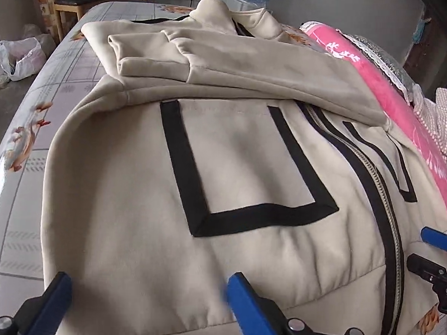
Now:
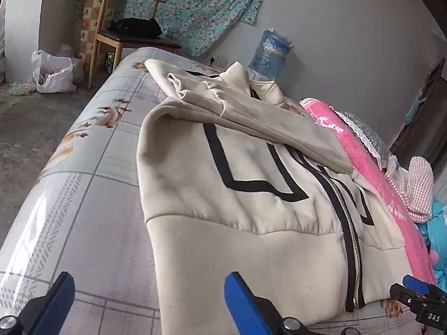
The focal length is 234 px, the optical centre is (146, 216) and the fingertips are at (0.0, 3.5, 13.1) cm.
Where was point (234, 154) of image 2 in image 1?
[211, 153]
